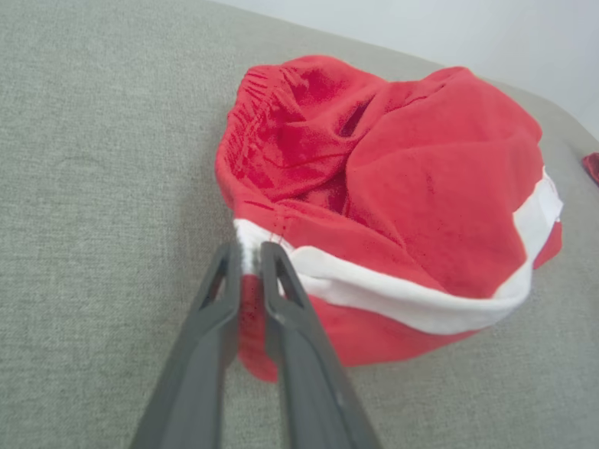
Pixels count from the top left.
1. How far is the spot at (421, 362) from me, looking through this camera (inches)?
approximately 7.8 inches
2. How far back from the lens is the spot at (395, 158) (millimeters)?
approximately 180 millimeters
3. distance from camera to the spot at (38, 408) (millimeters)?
approximately 112 millimeters
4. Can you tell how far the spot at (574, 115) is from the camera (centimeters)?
approximately 94.7 centimeters
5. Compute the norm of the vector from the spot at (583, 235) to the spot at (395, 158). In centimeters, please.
approximately 26.6 centimeters
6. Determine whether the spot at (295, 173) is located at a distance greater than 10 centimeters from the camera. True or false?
true
